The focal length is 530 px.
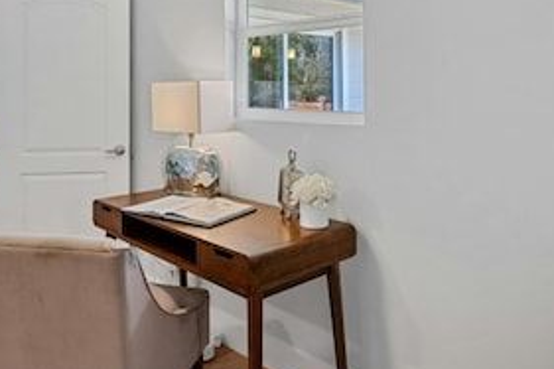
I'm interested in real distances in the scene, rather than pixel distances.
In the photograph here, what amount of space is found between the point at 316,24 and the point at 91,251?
1.34 m

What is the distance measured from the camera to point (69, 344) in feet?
5.14

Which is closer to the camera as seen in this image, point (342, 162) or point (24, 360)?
point (24, 360)

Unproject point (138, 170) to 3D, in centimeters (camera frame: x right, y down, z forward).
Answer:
(-85, -11, 328)

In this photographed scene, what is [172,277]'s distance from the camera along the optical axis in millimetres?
3066

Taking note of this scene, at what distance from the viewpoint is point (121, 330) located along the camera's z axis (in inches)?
60.7

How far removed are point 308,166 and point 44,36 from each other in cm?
187

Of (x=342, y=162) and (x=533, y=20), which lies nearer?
(x=533, y=20)

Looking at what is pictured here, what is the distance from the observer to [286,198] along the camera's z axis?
2.10 metres

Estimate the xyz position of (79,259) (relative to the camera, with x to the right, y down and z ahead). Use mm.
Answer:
(-528, 188, 1464)

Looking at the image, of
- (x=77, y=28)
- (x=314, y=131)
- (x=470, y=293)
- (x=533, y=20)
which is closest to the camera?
(x=533, y=20)

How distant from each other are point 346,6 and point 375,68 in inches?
15.1

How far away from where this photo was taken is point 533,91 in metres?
1.56

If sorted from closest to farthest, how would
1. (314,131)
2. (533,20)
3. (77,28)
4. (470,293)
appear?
(533,20), (470,293), (314,131), (77,28)

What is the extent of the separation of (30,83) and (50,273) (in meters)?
1.93

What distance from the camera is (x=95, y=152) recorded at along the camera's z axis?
3.17m

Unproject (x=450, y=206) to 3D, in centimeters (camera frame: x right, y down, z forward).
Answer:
(58, 6, 181)

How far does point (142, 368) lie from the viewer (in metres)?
1.65

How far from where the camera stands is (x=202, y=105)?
2.37m

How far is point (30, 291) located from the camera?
152 centimetres

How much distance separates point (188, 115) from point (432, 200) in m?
1.15

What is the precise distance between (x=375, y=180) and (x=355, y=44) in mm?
563

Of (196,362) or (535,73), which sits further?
(196,362)
